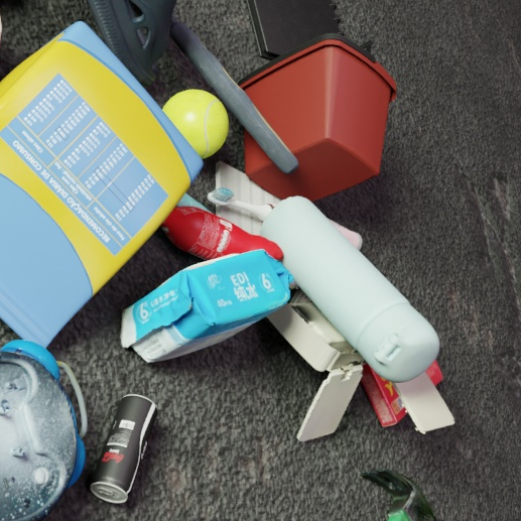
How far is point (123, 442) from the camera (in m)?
0.70
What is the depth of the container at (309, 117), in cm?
96.5
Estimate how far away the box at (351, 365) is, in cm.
90.9
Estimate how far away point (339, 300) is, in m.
0.83
